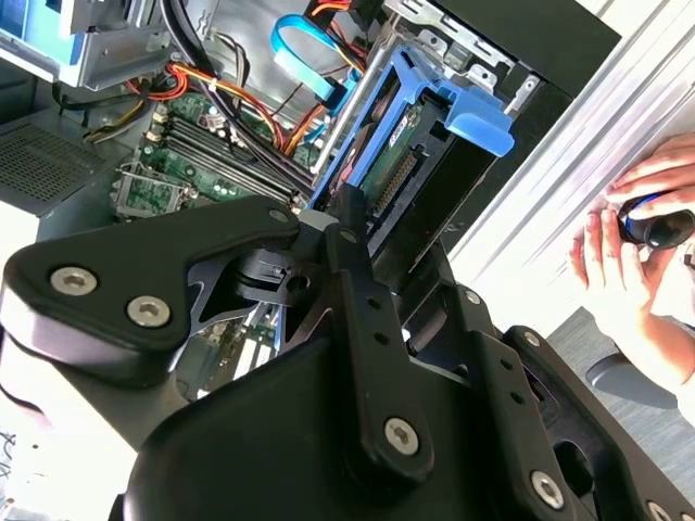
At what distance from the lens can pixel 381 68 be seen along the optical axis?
0.254 metres

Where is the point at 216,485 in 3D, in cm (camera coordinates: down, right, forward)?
(2.8, -1.6, 5.3)

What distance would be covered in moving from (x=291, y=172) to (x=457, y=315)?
0.871ft

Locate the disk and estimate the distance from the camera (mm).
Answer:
(396, 142), 138 mm

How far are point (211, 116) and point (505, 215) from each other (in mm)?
316

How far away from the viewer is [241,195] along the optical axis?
443 mm

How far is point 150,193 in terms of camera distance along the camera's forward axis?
0.444 metres

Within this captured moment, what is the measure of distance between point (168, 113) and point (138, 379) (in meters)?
0.387

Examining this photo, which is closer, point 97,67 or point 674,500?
point 674,500

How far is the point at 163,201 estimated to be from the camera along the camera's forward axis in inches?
17.66

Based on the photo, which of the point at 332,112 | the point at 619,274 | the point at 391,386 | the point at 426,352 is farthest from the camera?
the point at 619,274

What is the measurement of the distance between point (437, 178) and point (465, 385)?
0.208ft

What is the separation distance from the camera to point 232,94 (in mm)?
342

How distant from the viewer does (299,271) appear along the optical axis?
0.113m

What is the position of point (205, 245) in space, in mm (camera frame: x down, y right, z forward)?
(-3, -29, 88)

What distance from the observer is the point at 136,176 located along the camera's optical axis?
41.0 centimetres

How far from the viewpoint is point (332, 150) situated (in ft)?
0.931

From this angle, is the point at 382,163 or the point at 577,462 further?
the point at 382,163
